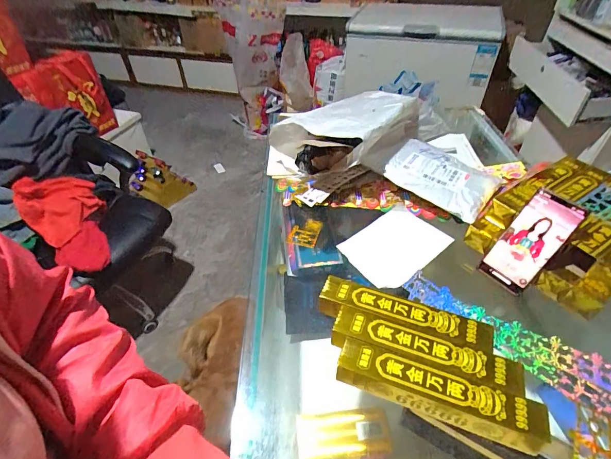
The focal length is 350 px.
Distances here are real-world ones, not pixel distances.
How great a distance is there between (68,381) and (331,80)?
1.955m

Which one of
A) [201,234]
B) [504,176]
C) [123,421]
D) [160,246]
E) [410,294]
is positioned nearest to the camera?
[123,421]

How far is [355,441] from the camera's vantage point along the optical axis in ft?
1.770

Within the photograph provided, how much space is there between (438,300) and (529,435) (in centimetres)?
20.8

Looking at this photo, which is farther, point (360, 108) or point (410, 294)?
point (360, 108)

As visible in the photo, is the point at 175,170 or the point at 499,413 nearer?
the point at 499,413

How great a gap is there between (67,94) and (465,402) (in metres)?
1.882

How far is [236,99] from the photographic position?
2.450m

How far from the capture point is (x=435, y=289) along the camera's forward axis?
553 mm

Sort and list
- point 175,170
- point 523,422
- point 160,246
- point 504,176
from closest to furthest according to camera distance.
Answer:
point 523,422, point 504,176, point 160,246, point 175,170

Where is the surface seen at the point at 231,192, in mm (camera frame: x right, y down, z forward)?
(-486, -244, 2266)

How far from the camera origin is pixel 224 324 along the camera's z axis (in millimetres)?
1375

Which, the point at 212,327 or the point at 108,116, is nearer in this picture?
the point at 212,327

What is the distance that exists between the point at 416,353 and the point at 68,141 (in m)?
1.433

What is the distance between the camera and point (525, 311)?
0.752 metres

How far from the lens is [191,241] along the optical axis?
1.946 metres

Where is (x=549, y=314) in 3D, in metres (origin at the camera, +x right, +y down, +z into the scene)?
(0.505, 0.176, 0.718)

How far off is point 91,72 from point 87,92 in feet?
0.309

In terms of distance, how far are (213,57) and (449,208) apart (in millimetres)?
2336

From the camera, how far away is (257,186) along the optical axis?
2210mm

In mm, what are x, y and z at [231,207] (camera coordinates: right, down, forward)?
(-468, -142, 2197)

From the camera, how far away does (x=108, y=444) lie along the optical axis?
24.8 cm

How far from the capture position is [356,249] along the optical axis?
0.630 meters
